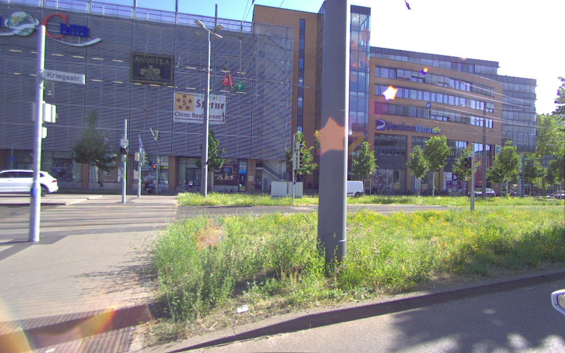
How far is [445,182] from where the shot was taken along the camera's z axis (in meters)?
56.4

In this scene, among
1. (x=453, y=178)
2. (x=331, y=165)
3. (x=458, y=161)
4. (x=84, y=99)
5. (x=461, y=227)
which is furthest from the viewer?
(x=453, y=178)

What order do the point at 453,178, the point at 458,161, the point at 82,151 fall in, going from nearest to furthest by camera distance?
the point at 82,151 < the point at 458,161 < the point at 453,178

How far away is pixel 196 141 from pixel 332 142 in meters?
38.0

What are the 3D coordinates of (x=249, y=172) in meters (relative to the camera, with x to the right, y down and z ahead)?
(-5.02, -0.87, 41.86)

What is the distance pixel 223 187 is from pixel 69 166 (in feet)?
64.8

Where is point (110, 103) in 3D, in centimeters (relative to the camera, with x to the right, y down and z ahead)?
(-2279, -947, 3785)

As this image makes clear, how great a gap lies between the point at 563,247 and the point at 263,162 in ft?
129

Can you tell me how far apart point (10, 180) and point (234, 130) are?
25.8 metres

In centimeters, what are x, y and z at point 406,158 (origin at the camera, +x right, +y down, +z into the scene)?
(2224, -364, 5307)

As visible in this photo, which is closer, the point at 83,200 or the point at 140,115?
the point at 83,200

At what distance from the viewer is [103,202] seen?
14725 millimetres

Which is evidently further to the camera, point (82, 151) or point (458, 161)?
point (458, 161)

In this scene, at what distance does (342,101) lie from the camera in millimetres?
4490

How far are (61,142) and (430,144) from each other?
43.6 metres

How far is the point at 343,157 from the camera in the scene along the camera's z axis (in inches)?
175

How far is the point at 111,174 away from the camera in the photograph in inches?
1512

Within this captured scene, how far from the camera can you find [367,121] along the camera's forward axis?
5115cm

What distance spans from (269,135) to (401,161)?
26355 millimetres

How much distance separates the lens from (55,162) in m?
36.9

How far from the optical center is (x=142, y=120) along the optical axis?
38570 mm

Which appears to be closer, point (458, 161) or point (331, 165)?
point (331, 165)

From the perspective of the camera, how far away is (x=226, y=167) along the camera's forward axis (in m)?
41.2
